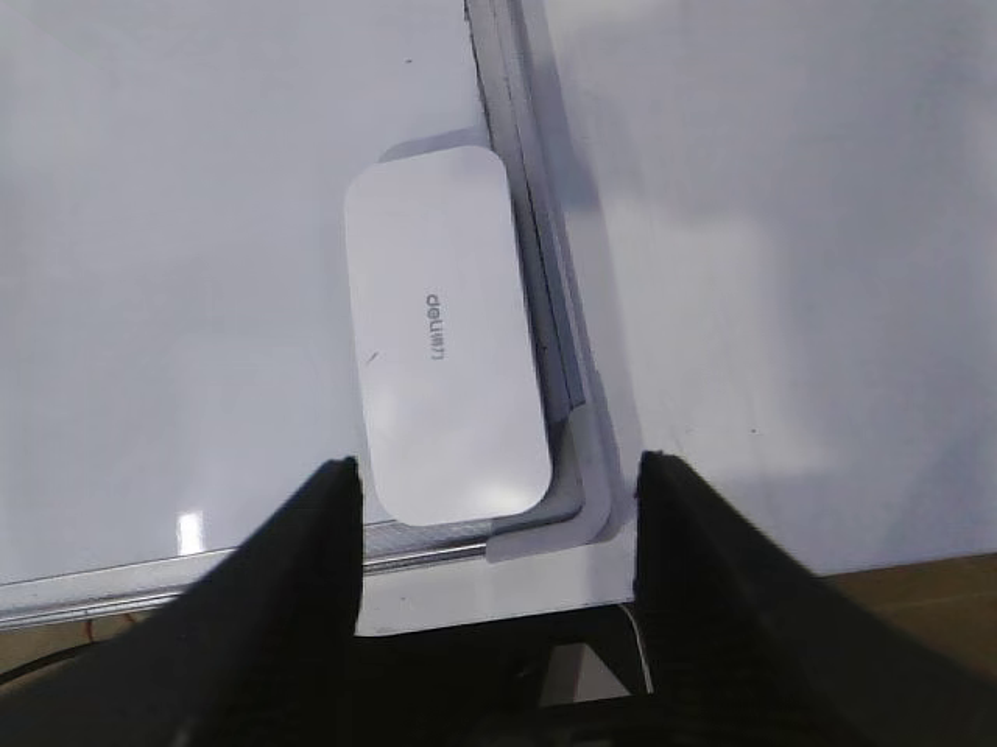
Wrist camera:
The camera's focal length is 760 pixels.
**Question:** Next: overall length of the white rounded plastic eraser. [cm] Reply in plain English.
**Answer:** 12.9 cm end to end.

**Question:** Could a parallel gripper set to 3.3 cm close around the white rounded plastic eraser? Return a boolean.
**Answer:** False

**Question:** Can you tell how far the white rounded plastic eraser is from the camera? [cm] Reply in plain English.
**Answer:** About 25.7 cm.

